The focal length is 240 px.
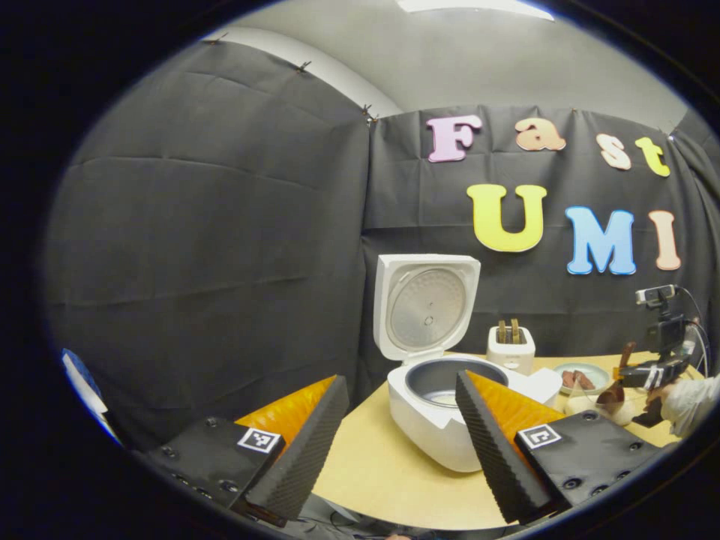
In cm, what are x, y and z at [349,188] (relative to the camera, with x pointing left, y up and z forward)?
(6.3, 47.6, 117.4)

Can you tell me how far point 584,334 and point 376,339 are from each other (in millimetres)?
928

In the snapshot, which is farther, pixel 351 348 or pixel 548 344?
pixel 351 348

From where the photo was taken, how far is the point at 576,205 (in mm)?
681

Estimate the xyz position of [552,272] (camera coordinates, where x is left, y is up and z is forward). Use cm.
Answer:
(-78.9, -0.9, 75.6)

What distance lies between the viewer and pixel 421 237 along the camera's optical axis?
1070mm

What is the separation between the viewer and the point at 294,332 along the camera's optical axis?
0.900m

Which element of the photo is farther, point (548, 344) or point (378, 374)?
point (378, 374)

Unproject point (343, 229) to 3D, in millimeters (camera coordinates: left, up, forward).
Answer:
(84, 219, 1139)

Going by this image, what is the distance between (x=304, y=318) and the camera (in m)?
0.947

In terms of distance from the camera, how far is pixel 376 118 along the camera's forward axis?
4.279 ft

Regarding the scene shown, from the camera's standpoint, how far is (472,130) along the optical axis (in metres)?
0.955

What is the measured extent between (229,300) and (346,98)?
1.366 m

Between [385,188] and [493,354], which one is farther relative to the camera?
[385,188]

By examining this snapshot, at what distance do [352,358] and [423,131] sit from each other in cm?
144.9

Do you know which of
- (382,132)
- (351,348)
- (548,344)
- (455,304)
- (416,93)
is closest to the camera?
(455,304)

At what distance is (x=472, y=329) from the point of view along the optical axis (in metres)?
0.933

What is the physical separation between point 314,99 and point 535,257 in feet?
4.444

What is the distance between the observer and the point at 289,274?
89.8 centimetres

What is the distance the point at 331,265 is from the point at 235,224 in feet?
1.600

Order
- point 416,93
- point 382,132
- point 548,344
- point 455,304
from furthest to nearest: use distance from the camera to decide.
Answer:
point 416,93 > point 382,132 > point 548,344 > point 455,304

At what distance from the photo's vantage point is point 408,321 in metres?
0.512

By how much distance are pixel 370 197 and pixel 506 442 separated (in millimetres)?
1292
